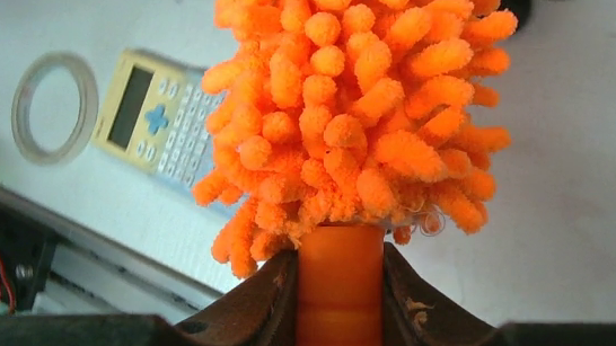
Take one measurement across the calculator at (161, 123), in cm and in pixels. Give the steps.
True size ≈ 8.1 cm
Opposite edges: (144, 173), (183, 65)
Apparent size = √((183 − 144)² + (173 − 65)²) = 115 px
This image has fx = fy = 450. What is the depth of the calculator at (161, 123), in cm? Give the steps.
Distance from the camera = focal length × true size ÷ apparent size = 450 × 8.1 ÷ 115 = 31.7 cm
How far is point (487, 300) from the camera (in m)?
0.234
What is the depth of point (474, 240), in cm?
23.9
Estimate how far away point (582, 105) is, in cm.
22.5
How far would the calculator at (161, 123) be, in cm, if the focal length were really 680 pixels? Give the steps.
Distance from the camera = focal length × true size ÷ apparent size = 680 × 8.1 ÷ 115 = 47.9 cm
